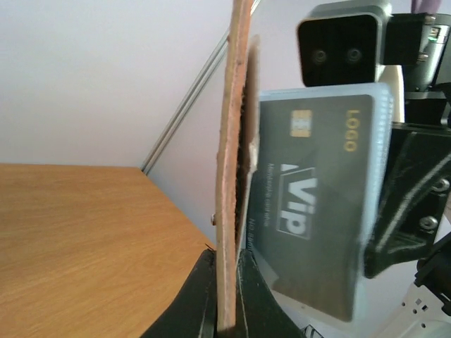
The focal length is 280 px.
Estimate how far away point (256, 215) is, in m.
0.123
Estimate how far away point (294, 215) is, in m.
0.113
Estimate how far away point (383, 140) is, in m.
0.096
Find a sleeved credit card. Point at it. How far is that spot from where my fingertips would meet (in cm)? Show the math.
Where the fingertips would meet: at (225, 264), depth ≈ 9.5 cm
Sleeved credit card: at (325, 135), depth ≈ 10.4 cm
Forward = object depth - fingertip depth = 10.4 - 9.5 = 0.9 cm
Right of the fingertips ≈ 3.8 cm
Down from the fingertips ≈ -4.6 cm
Total distance = √(forward² + right² + down²) = √(0.9² + 3.8² + (-4.6)²) = 6.0 cm
